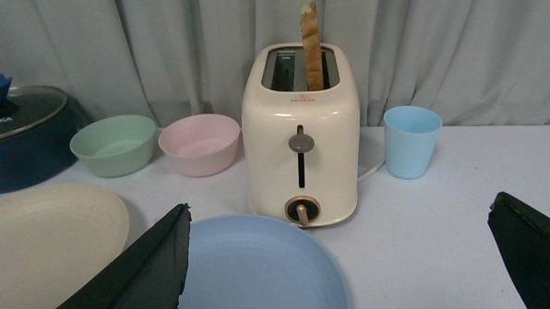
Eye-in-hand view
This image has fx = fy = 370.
To get the cream plate located at 62,231 over to the toaster, would it have to go right or left in the image? right
Left or right: which way does the light blue plate located at 263,282 travel to reach the cream plate located at 62,231 in this shot? left
Moving the toaster toward the light blue plate located at 263,282: up or down, as seen in the picture? down
Down or up — which way should the gripper shift in the frame to retreat from the cream plate located at 62,231? up
If the camera-carrying gripper advances 10 centimetres, do the fingertips travel past the point even with the light blue plate located at 263,282? (Y/N) N
Would moving the gripper ahead by 10 centimetres carry its fingertips past the toaster? (Y/N) N
